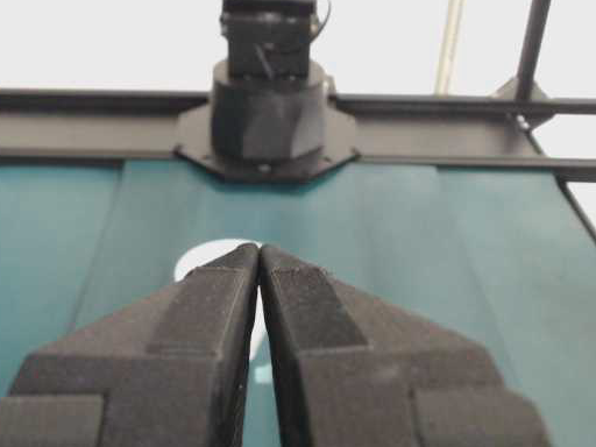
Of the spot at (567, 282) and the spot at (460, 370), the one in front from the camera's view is the spot at (460, 370).
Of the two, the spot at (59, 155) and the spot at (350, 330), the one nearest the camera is the spot at (350, 330).
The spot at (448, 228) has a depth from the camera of 70 cm.
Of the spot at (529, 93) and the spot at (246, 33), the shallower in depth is the spot at (246, 33).
